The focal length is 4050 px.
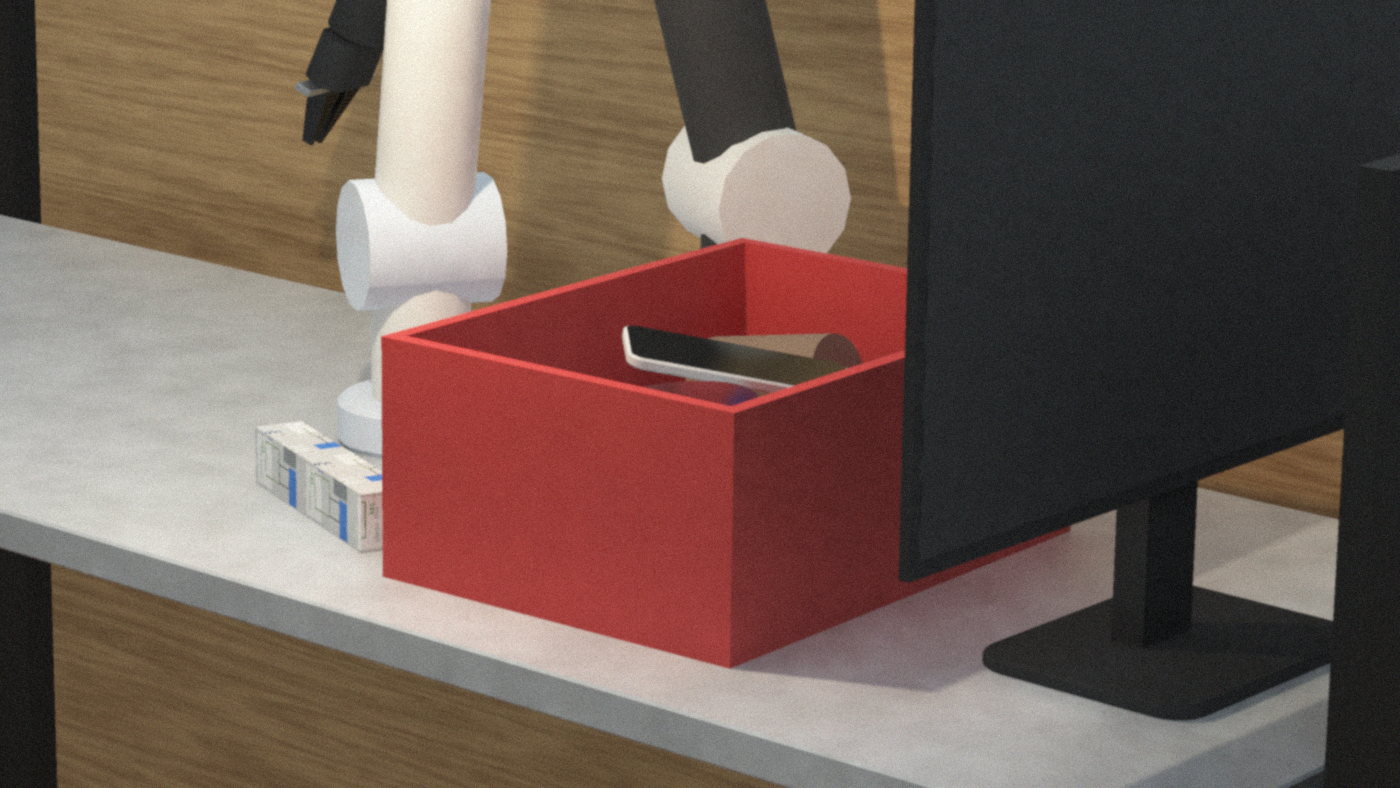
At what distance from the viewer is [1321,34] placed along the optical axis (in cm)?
262.7

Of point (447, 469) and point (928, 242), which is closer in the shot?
point (928, 242)

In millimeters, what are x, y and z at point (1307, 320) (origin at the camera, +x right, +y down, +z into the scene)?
(401, -49, 2678)

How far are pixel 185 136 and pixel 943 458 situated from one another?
1.551 m

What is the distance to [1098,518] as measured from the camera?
2.934 metres

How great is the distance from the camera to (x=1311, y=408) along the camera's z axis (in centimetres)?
270.2

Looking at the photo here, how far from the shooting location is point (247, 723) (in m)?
3.890

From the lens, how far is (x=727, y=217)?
3.075 metres

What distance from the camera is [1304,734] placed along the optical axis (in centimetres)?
249.3

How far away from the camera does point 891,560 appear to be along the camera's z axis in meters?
2.725

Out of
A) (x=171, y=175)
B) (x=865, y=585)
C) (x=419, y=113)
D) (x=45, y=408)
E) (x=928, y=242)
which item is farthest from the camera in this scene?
(x=171, y=175)

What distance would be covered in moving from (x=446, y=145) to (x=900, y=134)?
0.424m

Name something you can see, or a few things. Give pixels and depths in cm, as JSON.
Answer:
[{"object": "monitor", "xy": [1131, 304], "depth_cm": 251.7}, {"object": "phone", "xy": [720, 360], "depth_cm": 277.7}]

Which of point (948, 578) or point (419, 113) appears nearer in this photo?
point (948, 578)

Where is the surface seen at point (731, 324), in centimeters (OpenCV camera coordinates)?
(2.4, -5.2, 302.5)

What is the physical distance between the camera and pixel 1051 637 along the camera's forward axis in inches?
103.80

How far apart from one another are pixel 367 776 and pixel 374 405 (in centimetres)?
80.3

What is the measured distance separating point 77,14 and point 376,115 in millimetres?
400
